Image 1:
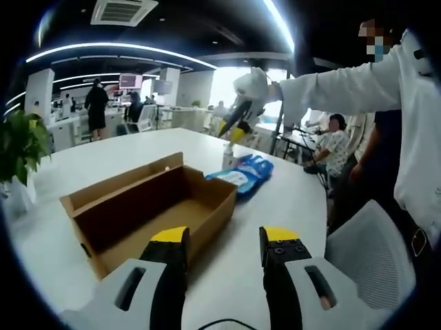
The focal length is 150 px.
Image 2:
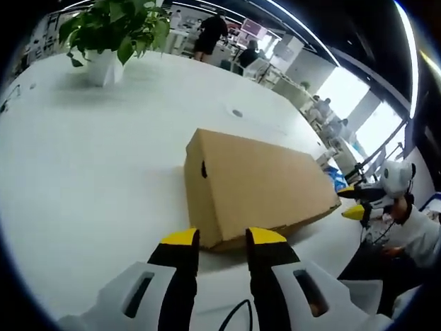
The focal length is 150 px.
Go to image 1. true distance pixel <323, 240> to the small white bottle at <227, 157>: 40 centimeters.
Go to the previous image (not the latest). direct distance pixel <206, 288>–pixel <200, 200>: 22 centimeters.
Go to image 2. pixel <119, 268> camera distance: 13 centimeters.
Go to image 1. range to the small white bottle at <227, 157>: 50 centimeters.
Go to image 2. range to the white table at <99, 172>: 19 centimeters.
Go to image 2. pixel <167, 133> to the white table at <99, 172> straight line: 17 centimeters.
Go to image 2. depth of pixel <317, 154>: 64 centimeters.
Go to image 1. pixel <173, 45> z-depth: 313 centimeters.
